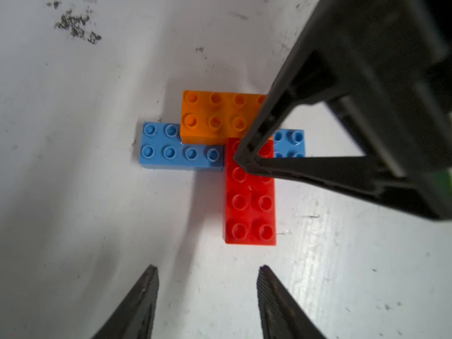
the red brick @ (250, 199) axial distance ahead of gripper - 3.6 cm.
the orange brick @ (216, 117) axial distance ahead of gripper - 6.5 cm.
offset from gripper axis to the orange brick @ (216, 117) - Right by 0.6 cm, up by 5.7 cm.
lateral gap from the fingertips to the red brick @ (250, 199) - Right by 2.7 cm.
